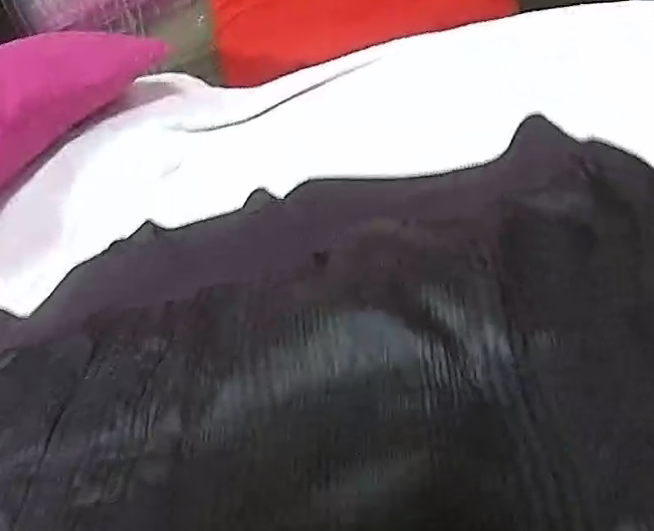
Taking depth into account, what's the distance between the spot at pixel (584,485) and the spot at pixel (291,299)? 126 mm
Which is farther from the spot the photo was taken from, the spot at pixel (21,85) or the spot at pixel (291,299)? The spot at pixel (21,85)
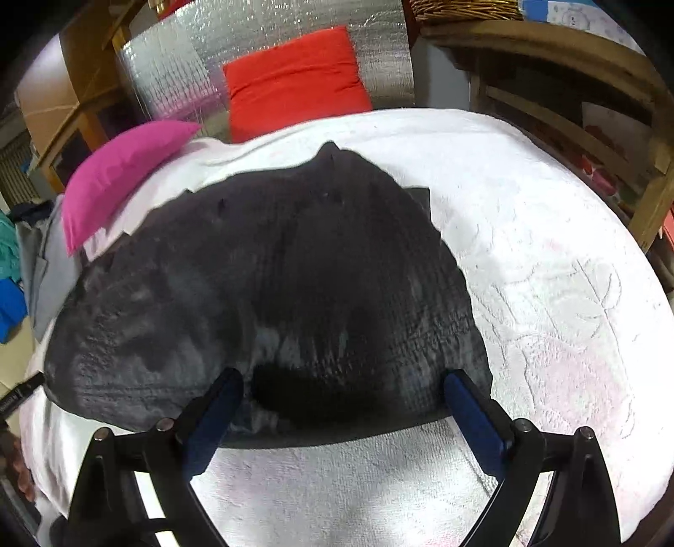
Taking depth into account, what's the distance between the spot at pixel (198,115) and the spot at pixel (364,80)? 600 mm
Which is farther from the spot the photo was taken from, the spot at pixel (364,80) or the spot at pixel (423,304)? The spot at pixel (364,80)
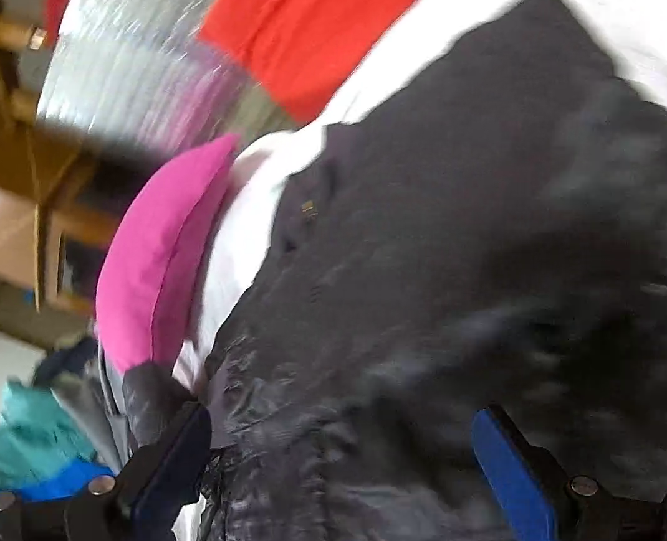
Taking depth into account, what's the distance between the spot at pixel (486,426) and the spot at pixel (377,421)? 79 mm
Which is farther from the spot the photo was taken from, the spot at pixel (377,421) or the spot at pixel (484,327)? The spot at pixel (377,421)
